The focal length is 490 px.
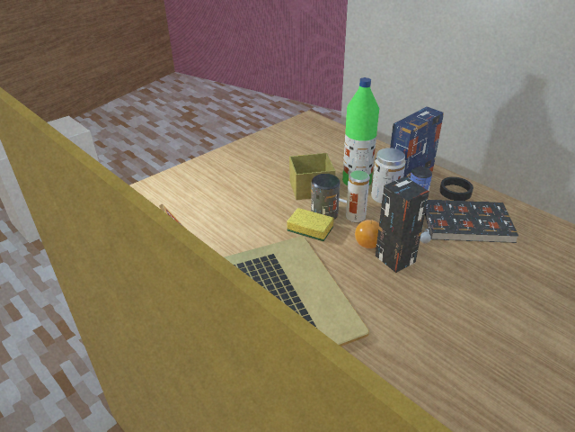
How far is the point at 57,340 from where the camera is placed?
7.030ft

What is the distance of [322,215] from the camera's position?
4.134 feet

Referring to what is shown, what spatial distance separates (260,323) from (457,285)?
0.68 m

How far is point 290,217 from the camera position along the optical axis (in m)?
1.26

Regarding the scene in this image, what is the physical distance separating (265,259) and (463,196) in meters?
0.60

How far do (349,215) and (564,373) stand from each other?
60.7 centimetres

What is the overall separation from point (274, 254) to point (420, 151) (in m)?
0.53

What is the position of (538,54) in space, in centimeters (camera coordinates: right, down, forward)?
(71.4, -45.9, 134.8)

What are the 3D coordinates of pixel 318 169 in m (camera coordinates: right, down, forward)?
(0.092, -0.137, 1.444)

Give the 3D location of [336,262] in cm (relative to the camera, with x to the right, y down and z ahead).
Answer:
(11.7, 11.1, 116.2)

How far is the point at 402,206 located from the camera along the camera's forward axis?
1.03 m

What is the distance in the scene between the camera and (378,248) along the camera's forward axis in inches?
45.40

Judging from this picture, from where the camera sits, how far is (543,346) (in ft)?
3.11

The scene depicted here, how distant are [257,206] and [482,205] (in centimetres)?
61.8

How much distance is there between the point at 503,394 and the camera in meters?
0.87

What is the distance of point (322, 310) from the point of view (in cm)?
102.6

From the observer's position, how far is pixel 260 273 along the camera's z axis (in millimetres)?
1118

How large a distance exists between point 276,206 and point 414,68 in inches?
29.48
